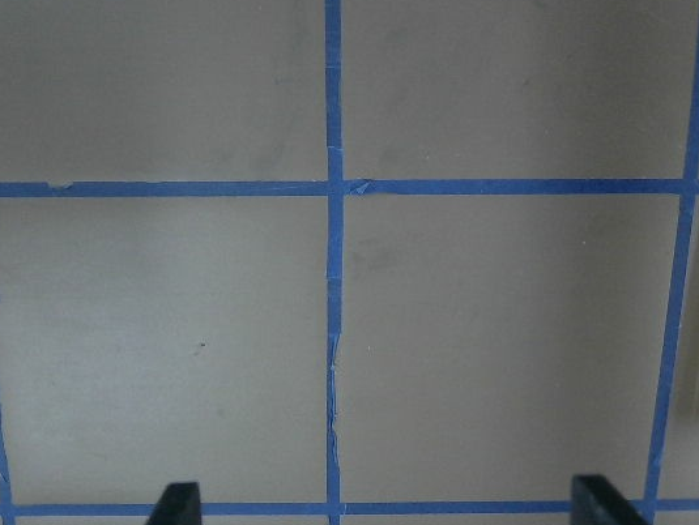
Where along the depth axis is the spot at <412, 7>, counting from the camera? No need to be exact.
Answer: 15 inches.
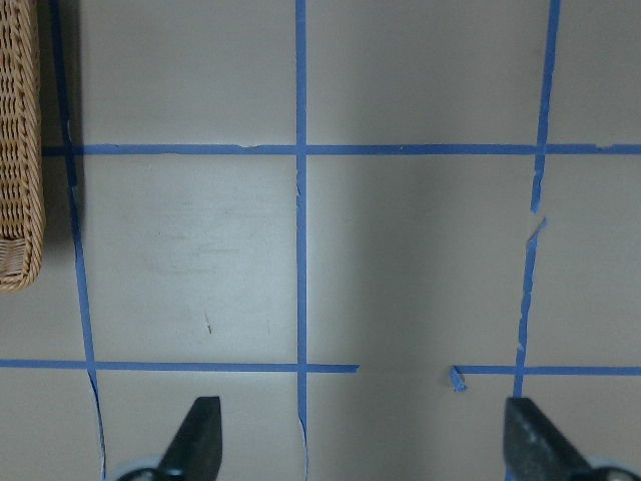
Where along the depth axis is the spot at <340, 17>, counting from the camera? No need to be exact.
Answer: 17 inches.
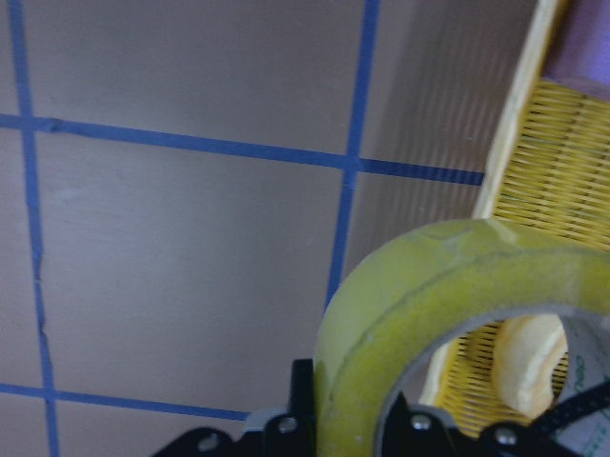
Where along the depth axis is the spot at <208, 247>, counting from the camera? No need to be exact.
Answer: 14 inches.
